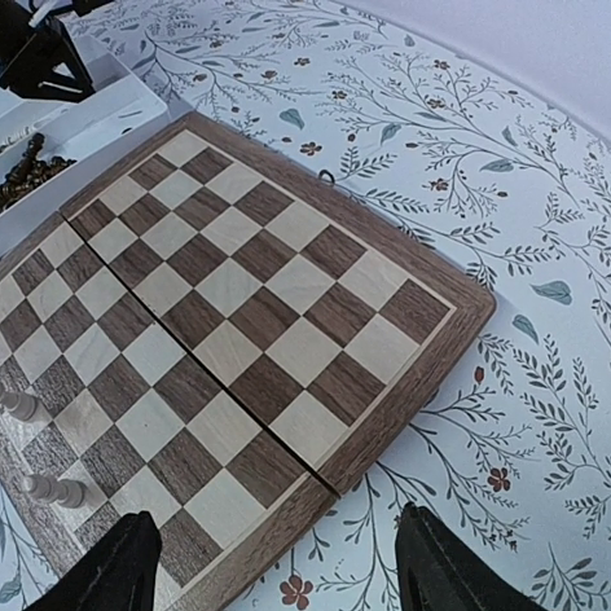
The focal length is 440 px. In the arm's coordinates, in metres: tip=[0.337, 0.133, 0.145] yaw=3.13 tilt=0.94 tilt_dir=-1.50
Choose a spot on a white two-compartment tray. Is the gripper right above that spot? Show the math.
White two-compartment tray: pixel (95, 130)
Spot straight below the gripper: (300, 529)
Gap right in the image ≈ -0.189 m
Gap up in the image ≈ 0.351 m
Image right, in the arm's axes = (cos(yaw), sin(yaw)) = (cos(3.13), sin(3.13)) = (-1.000, 0.012)
Image up, in the arm's axes = (-sin(yaw), cos(yaw)) = (-0.012, -1.000)
Move = gap right × image right + gap up × image up = -0.189 × (-1.000, 0.012) + 0.351 × (-0.012, -1.000) = (0.185, -0.353) m
Target = tip + move = (0.337, 0.133) + (0.185, -0.353) = (0.522, -0.220) m
Length of the move = √(0.185² + (-0.353)²) = 0.399 m
Lined up (within 0.02 m)? 0.399 ≥ 0.02, so no
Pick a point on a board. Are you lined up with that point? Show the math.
Board: pixel (224, 333)
Spot straight below the gripper: (300, 529)
Gap right in the image ≈ -0.039 m
Gap up in the image ≈ 0.107 m
Image right, in the arm's axes = (cos(yaw), sin(yaw)) = (cos(3.13), sin(3.13)) = (-1.000, 0.012)
Image up, in the arm's axes = (-sin(yaw), cos(yaw)) = (-0.012, -1.000)
Move = gap right × image right + gap up × image up = -0.039 × (-1.000, 0.012) + 0.107 × (-0.012, -1.000) = (0.038, -0.107) m
Target = tip + move = (0.337, 0.133) + (0.038, -0.107) = (0.375, 0.026) m
Length of the move = √(0.038² + (-0.107)²) = 0.114 m
Lined up (within 0.02 m)? 0.114 ≥ 0.02, so no
